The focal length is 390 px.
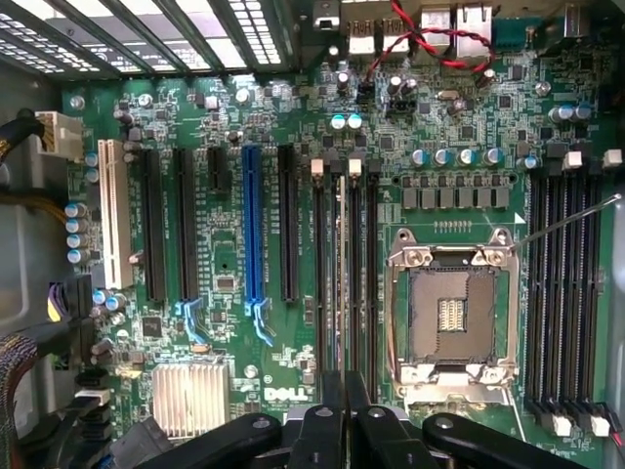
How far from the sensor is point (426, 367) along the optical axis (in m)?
0.229

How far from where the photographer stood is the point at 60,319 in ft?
0.624

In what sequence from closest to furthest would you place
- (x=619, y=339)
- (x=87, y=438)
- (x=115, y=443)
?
1. (x=115, y=443)
2. (x=619, y=339)
3. (x=87, y=438)

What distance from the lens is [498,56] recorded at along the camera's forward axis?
21.5cm

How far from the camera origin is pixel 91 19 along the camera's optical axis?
16.0cm

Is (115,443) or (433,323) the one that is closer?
(115,443)

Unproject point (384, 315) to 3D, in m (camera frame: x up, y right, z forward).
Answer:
(-0.045, 0.043, 0.229)

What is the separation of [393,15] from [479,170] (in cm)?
9.7

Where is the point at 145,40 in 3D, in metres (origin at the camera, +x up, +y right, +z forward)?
(0.093, -0.078, 0.179)

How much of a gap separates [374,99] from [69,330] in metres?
0.201

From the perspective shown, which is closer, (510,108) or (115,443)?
(115,443)

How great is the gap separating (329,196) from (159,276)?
11.3cm

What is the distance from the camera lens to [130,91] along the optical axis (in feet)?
0.747

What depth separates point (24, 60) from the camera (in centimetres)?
19.8

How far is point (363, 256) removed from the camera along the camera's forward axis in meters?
0.227

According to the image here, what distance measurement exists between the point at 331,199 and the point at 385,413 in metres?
0.141

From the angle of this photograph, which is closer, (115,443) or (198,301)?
(115,443)

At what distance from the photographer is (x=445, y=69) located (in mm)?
215

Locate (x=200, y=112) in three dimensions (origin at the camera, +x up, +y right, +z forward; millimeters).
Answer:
(75, -66, 227)

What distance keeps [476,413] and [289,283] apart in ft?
0.455

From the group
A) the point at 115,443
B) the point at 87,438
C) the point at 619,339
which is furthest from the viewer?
the point at 87,438

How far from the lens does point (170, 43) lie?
0.610 feet

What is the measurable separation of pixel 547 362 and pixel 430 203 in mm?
117
